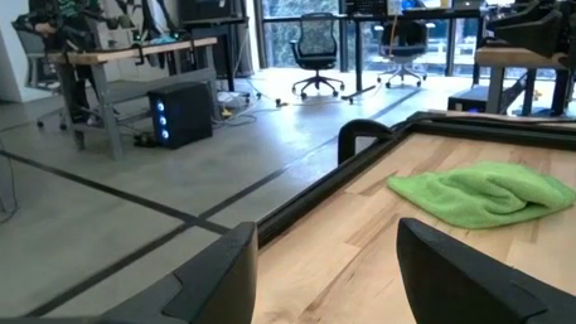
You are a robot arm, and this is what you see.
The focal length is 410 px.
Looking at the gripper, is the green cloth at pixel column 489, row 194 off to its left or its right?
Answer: My answer: right.
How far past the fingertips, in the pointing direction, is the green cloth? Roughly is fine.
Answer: 33 centimeters forward.
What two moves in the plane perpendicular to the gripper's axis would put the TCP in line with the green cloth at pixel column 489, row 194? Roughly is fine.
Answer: You'd move 22 centimeters right and 13 centimeters down.
